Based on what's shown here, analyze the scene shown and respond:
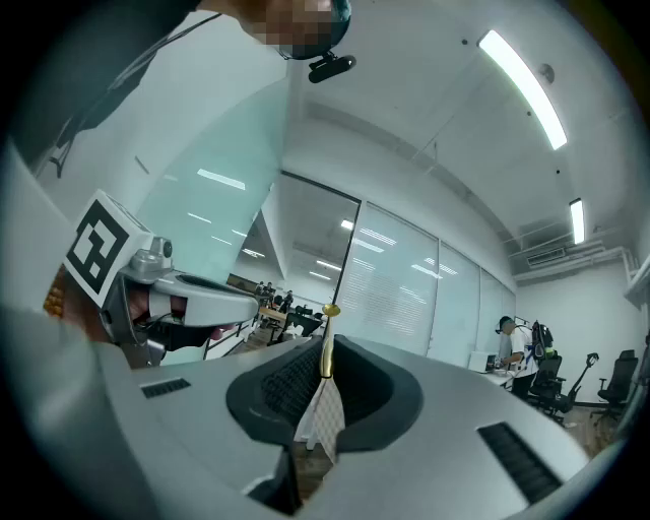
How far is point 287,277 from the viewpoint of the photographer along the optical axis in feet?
11.999

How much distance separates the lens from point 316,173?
1482 millimetres

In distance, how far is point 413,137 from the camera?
150.8 cm

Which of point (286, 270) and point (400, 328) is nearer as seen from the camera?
point (400, 328)

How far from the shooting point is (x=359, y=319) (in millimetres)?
1236

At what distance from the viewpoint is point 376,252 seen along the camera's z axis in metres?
1.439

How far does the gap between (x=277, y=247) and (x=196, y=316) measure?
3594 millimetres

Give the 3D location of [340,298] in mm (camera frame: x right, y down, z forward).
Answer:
(114, 316, 1244)

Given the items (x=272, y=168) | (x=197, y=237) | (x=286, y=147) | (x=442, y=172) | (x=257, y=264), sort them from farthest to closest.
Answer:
(x=257, y=264) > (x=442, y=172) > (x=286, y=147) > (x=272, y=168) > (x=197, y=237)

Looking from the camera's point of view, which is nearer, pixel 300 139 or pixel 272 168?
pixel 272 168

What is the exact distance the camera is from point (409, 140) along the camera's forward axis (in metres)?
1.567

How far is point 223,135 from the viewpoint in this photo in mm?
494

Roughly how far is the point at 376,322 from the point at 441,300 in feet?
2.922

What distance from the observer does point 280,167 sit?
54.11 inches

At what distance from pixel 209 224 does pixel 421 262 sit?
188.4 cm

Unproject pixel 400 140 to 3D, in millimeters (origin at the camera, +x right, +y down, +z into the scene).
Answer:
(1029, -1664, 1710)

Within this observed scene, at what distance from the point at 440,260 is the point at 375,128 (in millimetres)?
1924
